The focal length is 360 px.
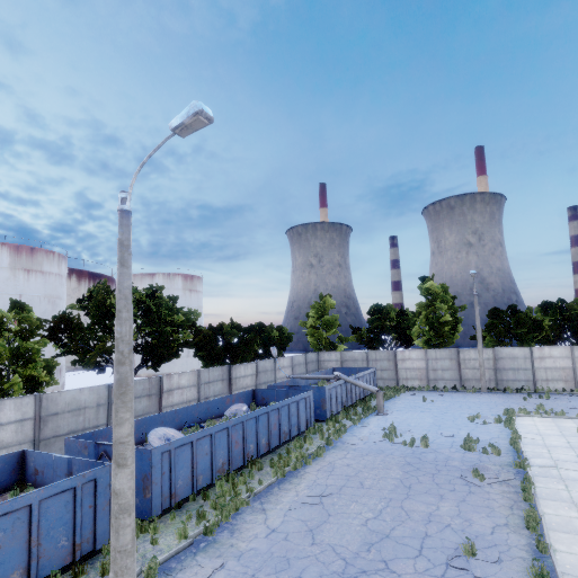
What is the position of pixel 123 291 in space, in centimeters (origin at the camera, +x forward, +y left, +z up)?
(805, 352, -8)

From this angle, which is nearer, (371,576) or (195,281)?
(371,576)

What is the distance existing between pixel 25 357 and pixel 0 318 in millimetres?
2671

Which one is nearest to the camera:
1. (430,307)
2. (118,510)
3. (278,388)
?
(118,510)

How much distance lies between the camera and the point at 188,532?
10671 mm

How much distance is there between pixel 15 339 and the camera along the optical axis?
1966cm

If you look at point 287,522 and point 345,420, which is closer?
point 287,522

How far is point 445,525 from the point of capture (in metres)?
9.85

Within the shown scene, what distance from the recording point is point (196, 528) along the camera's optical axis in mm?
10829

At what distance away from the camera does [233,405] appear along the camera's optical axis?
2059cm

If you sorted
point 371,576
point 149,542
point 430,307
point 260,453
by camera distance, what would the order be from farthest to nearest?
point 430,307
point 260,453
point 149,542
point 371,576

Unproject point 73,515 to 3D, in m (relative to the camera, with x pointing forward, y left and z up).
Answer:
(9.39, 5.42, -5.78)

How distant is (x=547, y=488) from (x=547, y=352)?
2136cm

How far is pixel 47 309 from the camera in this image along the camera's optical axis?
44915 millimetres

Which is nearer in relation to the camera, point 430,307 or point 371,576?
point 371,576

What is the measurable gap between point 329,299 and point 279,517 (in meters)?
30.7

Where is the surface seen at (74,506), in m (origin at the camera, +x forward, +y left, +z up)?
(9.42, 5.40, -5.57)

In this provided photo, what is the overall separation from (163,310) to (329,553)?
1936 centimetres

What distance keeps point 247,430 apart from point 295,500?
4292 mm

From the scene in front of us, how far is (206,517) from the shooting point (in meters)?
11.5

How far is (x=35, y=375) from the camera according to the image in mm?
20256

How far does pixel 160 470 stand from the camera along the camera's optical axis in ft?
38.4

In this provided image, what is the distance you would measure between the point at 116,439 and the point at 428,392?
29.2 metres
